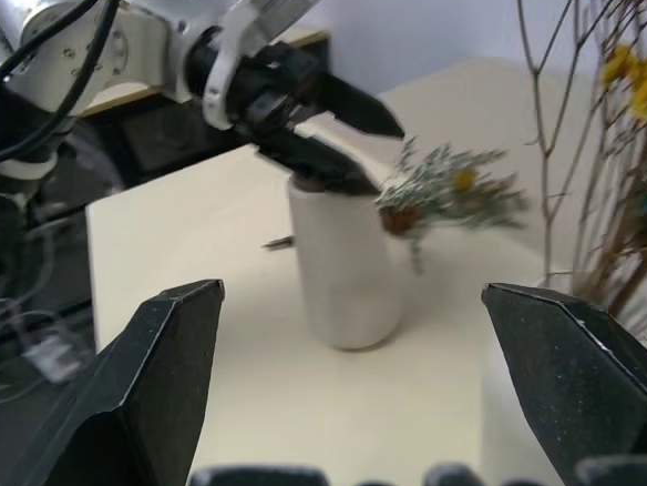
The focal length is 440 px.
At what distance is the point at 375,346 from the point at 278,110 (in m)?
0.20

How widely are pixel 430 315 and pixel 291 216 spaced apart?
150mm

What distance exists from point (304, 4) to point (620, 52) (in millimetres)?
168

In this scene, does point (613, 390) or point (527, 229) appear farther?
point (527, 229)

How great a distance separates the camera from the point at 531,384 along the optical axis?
85mm

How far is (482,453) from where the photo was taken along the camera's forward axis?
254 millimetres

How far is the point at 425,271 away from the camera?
16.08 inches

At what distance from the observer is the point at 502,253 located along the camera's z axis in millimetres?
411

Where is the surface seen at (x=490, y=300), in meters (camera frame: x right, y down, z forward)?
(0.040, 0.014, 0.104)

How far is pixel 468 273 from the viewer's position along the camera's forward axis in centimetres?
39.6

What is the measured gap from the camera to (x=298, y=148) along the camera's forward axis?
0.27 meters

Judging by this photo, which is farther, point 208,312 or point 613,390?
point 208,312

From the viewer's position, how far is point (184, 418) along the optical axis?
7.3 cm

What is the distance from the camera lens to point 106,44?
253 millimetres

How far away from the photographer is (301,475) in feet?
0.16

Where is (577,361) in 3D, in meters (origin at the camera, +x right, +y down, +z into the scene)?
(0.042, 0.019, 0.071)

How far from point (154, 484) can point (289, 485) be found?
0.088ft

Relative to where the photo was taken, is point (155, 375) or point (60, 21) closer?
point (155, 375)

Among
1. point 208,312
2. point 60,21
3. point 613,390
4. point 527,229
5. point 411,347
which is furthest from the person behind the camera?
point 527,229

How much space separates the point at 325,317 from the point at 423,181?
0.731 ft

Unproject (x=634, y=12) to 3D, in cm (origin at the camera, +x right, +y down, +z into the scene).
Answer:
(9.3, -6.9, 13.2)

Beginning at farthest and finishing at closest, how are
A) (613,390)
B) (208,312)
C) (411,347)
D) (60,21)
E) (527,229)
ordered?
(527,229), (411,347), (60,21), (208,312), (613,390)

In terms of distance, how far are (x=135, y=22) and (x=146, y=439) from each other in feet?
0.89
